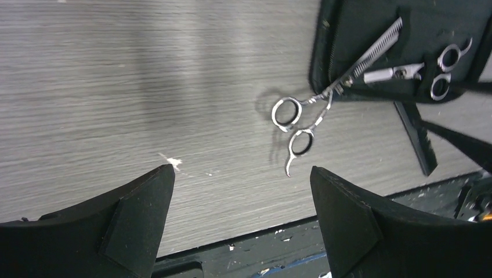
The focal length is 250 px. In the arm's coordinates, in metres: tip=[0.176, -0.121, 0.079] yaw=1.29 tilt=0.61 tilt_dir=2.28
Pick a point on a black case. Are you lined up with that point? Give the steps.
Black case: at (441, 21)
Spot straight below the gripper: (212, 133)
Gap right in the picture ≈ 0.229 m
Gap up in the picture ≈ 0.090 m
Picture right, in the arm's axes = (cos(yaw), sin(yaw)) = (cos(1.29), sin(1.29)) = (0.277, 0.961)
Picture up, in the arm's axes = (-sin(yaw), cos(yaw)) = (-0.961, 0.277)
Move = gap right × picture right + gap up × picture up = 0.229 × (0.277, 0.961) + 0.090 × (-0.961, 0.277) = (-0.023, 0.245) m
Goal = tip + move = (0.176, -0.121) + (-0.023, 0.245) = (0.153, 0.124) m
Distance to move = √((-0.023)² + 0.245²) = 0.246 m
Lined up (within 0.02 m)? 0.246 ≥ 0.02, so no
